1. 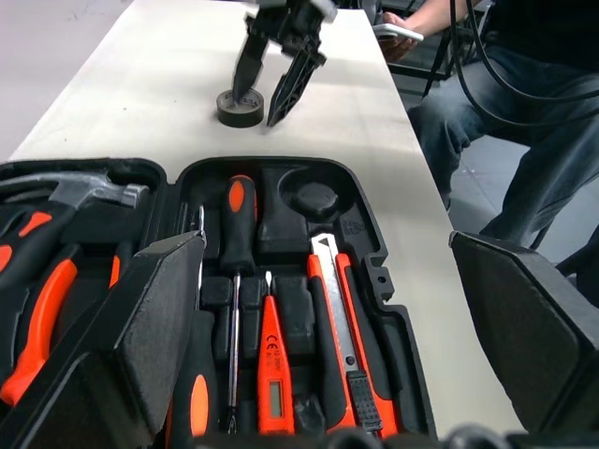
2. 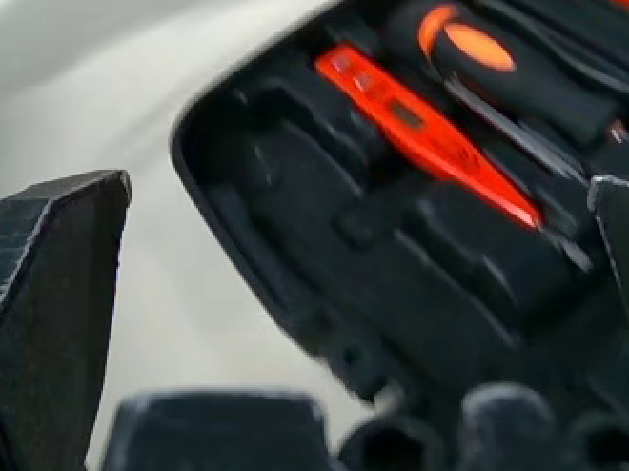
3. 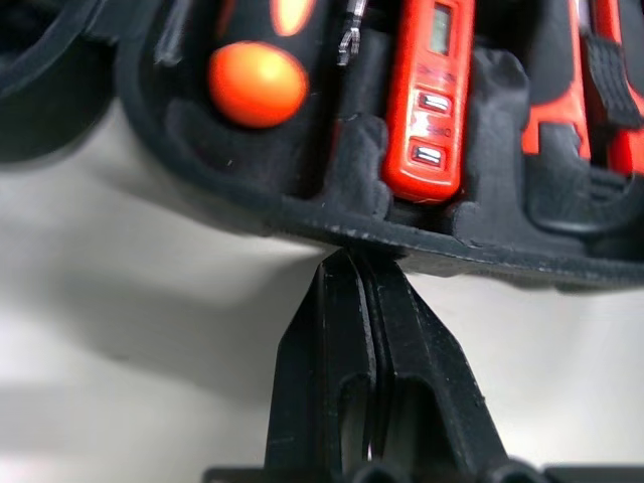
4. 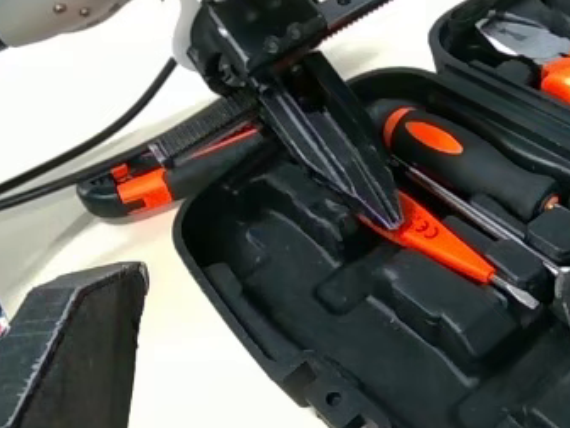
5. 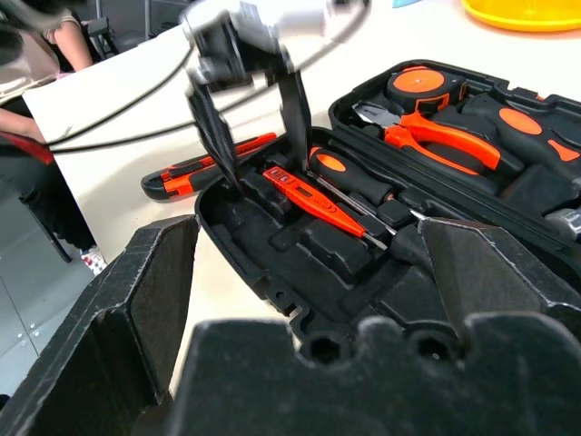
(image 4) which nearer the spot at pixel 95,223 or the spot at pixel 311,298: the spot at pixel 311,298
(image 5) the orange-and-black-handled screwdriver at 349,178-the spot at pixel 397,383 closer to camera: the spot at pixel 397,383
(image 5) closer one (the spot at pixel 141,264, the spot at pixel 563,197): the spot at pixel 141,264
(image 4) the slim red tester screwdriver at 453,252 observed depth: 23.1 cm
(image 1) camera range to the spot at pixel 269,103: 43.2 cm
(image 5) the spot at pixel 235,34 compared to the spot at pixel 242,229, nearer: the spot at pixel 235,34
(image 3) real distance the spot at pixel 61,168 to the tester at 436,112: 9.5 cm
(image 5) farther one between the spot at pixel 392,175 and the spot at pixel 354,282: the spot at pixel 392,175
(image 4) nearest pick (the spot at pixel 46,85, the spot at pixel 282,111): the spot at pixel 282,111
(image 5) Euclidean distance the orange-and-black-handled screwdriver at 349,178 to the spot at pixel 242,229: 8.8 cm
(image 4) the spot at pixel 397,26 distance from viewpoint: 36.9 cm
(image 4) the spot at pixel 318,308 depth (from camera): 24.4 cm
